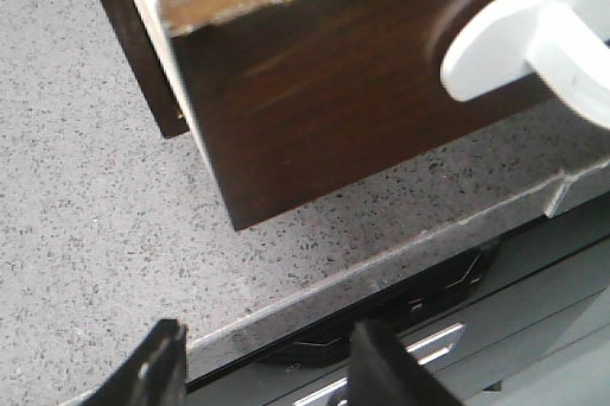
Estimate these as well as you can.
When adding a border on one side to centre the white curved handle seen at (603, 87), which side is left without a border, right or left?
Left
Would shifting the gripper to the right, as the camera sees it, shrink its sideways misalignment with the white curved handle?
Yes
